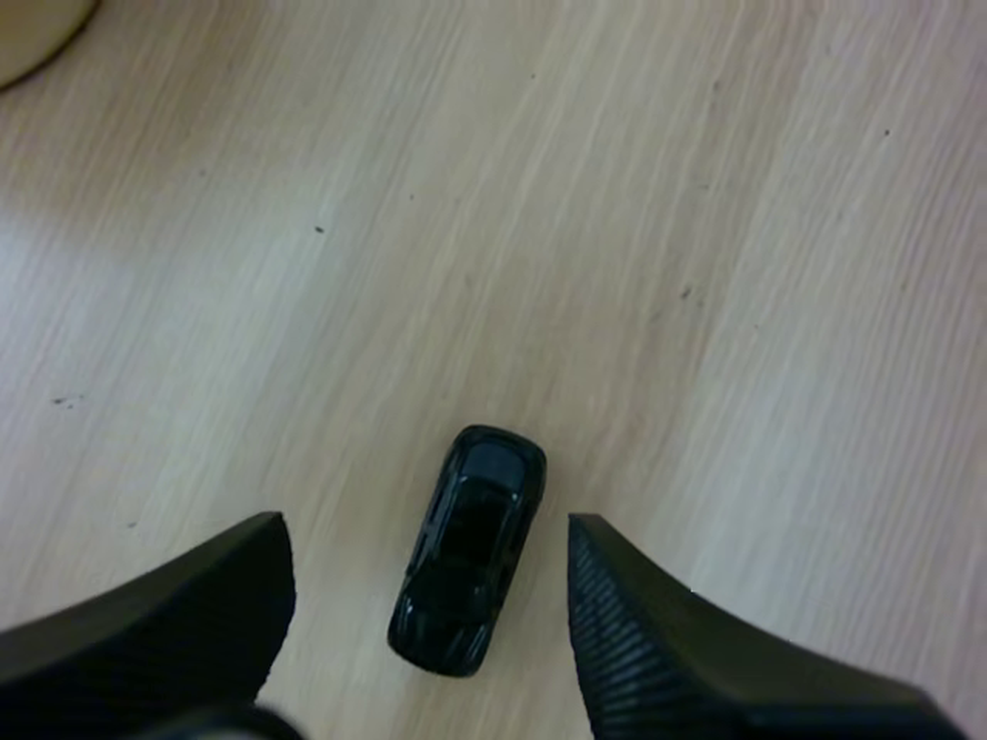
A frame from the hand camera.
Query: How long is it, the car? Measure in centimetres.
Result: 6.5 cm or so.
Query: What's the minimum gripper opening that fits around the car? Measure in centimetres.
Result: Roughly 2.7 cm.
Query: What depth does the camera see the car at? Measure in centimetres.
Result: Its depth is about 15.4 cm.
